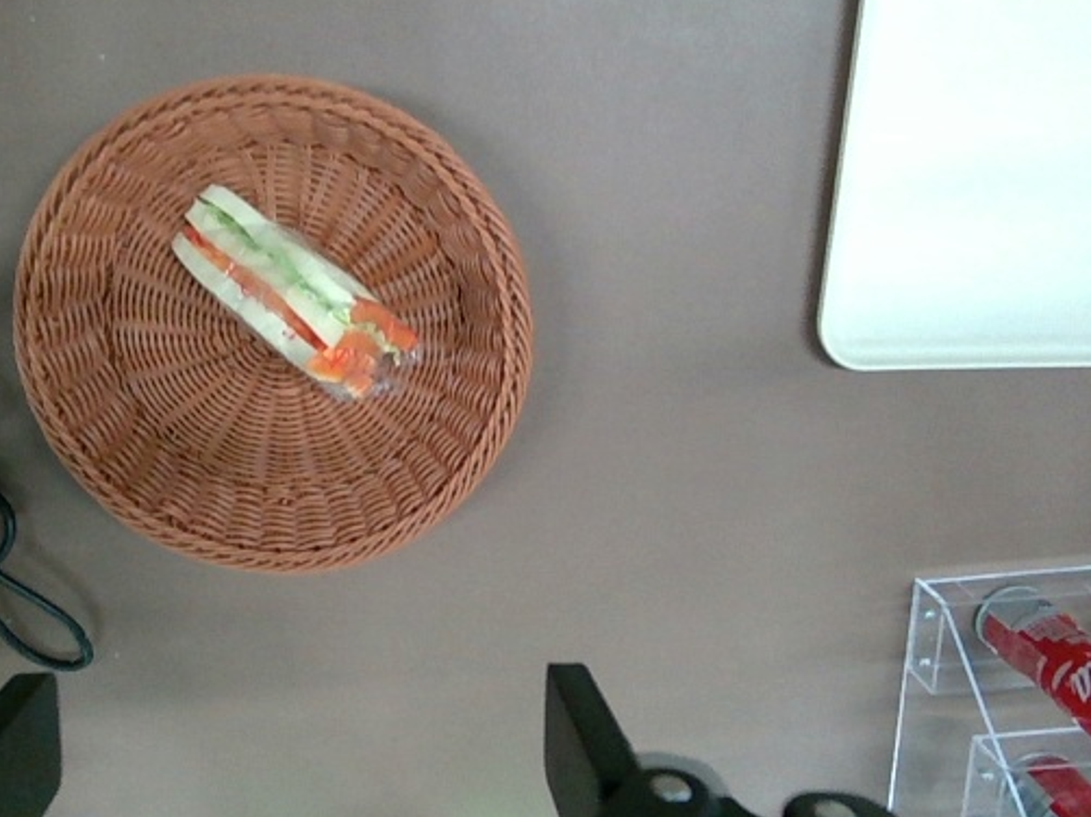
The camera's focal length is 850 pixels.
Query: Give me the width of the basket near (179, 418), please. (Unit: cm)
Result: 27.9 centimetres
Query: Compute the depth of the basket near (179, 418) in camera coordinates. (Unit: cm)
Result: About 50.4 centimetres from the camera.
